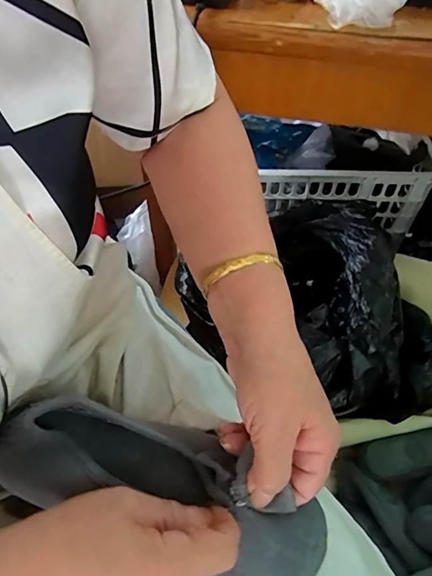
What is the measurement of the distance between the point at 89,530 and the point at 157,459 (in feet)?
0.314

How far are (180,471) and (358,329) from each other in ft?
1.301

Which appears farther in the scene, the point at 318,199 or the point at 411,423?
the point at 318,199

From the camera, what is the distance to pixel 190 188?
32.0cm

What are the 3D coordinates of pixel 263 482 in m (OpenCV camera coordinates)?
(0.029, 0.117, 0.264)

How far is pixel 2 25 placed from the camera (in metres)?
0.183

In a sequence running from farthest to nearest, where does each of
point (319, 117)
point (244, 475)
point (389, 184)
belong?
point (389, 184) → point (319, 117) → point (244, 475)

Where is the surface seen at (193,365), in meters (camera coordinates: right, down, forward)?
(-0.021, 0.071, 0.400)

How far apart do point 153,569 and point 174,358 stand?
192mm

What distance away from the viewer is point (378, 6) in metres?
0.486

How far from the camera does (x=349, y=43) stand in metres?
0.497

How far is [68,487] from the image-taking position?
30.0 cm

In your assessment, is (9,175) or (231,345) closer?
(9,175)

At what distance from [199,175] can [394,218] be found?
2.381 ft

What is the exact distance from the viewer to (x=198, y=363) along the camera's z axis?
15.90 inches

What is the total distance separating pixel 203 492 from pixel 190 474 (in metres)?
0.016

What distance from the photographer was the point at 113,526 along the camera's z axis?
0.240 m

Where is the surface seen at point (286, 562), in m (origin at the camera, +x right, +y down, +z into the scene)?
(0.044, 0.171, 0.273)

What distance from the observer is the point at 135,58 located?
26.4 cm

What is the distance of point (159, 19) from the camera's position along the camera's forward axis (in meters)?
0.260

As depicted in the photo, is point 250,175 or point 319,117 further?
point 319,117

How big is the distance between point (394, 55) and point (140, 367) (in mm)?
431

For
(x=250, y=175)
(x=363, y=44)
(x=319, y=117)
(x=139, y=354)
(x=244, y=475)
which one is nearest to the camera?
(x=244, y=475)
